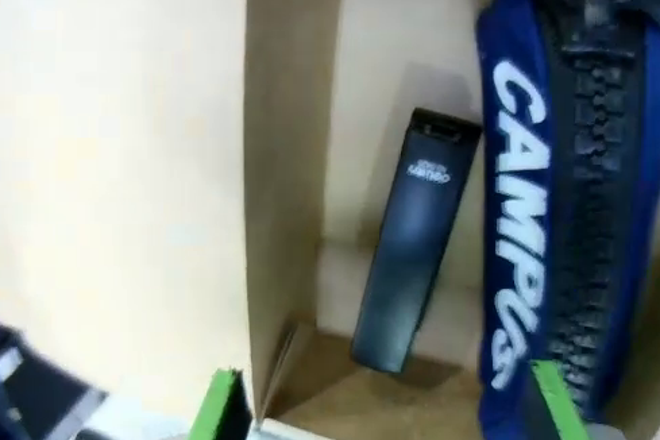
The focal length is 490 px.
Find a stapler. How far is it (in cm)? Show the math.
Location: (415, 239)
Edge pixels: (380, 232), (444, 252)
Apparent size = √((444 - 380)² + (252 - 232)²) = 67 px
Real size ≈ 3.0 cm
Depth = focal length × real size / apparent size = 490 × 3.0 / 67 = 21.9 cm
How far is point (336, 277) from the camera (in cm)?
27.6
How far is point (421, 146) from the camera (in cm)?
19.7
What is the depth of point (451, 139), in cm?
19.1
